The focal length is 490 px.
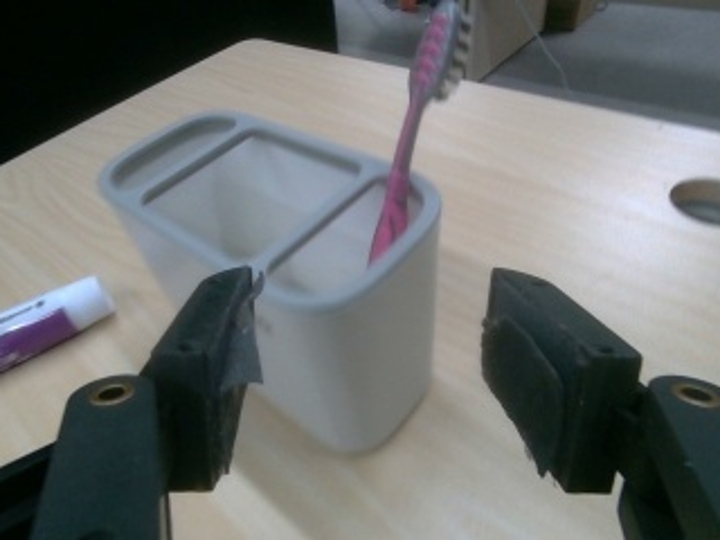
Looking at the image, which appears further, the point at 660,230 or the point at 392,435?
the point at 660,230

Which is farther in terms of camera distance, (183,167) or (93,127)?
(93,127)

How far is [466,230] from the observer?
0.33m

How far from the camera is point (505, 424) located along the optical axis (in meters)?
0.23

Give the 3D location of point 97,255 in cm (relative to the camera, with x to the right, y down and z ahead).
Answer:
(-19.7, -1.1, 35.3)

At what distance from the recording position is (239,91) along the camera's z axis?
20.51 inches

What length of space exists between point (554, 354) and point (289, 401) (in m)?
0.17

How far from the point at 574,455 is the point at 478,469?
0.16 metres

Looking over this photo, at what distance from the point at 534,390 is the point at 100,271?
338 mm

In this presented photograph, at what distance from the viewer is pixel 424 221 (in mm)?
168

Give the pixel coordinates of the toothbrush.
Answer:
(406, 147)

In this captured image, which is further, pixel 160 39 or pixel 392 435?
pixel 160 39

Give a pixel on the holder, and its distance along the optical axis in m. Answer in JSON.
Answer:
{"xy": [300, 304], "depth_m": 0.149}

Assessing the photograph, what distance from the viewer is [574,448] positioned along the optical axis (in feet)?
0.24

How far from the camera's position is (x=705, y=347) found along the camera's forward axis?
0.834 ft

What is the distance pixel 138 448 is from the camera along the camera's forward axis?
54mm

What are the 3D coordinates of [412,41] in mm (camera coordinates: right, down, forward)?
(224, -985, 2123)

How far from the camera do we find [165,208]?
0.21m
